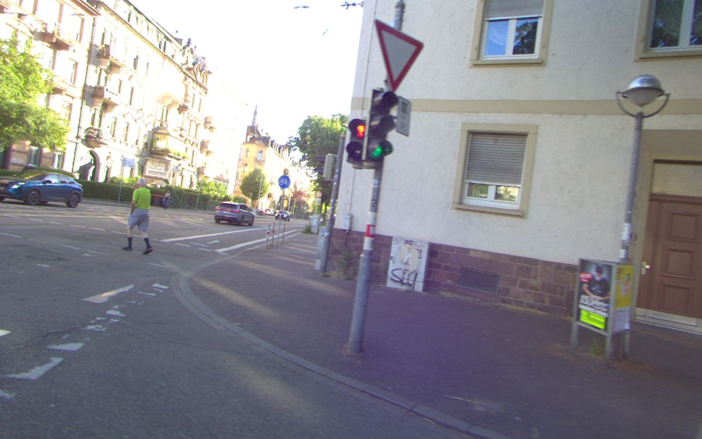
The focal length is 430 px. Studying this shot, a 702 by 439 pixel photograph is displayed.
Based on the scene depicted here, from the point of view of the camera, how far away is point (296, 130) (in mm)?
47815

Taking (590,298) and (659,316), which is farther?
(659,316)

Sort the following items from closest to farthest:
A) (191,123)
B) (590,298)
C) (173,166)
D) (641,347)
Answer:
(590,298)
(641,347)
(173,166)
(191,123)

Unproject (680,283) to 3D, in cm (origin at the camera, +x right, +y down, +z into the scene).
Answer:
(612, 114, 800)

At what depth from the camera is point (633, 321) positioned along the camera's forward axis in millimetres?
5842

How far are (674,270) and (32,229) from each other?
597 inches

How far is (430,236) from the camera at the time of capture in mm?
9468

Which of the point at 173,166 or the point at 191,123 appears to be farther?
the point at 191,123

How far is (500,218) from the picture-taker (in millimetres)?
8870

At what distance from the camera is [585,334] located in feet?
23.4

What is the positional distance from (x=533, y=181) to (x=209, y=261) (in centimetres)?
831

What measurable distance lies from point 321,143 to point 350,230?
30452 millimetres

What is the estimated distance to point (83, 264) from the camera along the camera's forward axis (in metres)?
8.29

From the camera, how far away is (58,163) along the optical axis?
3727 centimetres

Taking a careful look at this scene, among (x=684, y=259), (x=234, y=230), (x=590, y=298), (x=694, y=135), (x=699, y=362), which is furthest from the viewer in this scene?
(x=234, y=230)

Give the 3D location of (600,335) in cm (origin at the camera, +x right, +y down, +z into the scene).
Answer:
(343, 153, 592)

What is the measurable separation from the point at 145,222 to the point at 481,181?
8.06 metres

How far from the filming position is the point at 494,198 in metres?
9.12

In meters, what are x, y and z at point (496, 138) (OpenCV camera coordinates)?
(3.08, -1.66, 9.13)

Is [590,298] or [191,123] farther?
[191,123]

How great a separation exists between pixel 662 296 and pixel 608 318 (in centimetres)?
359

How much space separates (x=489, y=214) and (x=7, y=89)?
28.3 metres

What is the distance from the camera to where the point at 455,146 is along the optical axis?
934 centimetres
